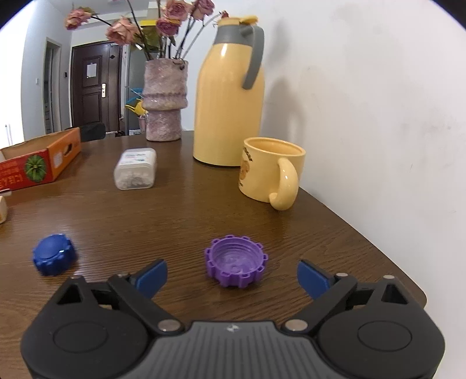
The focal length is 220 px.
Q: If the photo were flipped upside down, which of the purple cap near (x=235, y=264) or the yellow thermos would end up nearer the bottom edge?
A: the yellow thermos
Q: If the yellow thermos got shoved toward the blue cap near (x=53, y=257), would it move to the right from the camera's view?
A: no
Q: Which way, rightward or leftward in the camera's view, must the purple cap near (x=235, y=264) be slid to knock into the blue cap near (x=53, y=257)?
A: leftward
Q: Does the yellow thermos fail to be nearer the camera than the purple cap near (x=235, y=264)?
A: yes
